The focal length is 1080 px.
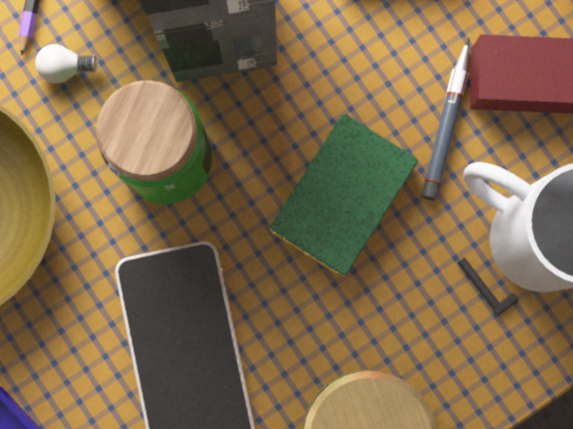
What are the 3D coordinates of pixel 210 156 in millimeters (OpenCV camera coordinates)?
(-50, -38, 710)

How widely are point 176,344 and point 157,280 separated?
0.044m

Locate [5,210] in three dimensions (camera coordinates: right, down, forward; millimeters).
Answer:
(-188, -3, 724)

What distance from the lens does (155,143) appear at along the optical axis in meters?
0.620

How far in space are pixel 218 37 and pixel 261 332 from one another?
0.656 feet

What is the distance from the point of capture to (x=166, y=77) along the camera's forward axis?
739 mm

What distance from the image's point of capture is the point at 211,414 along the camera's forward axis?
706 millimetres

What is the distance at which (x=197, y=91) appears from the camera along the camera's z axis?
2.420ft

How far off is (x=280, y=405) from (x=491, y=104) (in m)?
0.244

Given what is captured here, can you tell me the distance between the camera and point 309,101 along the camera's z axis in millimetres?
737

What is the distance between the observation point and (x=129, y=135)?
2.036 feet

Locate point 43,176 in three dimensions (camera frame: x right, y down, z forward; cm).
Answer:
(-15.7, -2.5, 70.0)

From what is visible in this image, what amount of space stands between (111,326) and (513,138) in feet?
0.978

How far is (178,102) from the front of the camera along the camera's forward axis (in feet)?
2.043

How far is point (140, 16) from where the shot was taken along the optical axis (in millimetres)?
743

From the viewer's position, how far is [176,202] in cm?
71.9

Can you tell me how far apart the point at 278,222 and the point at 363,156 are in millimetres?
70
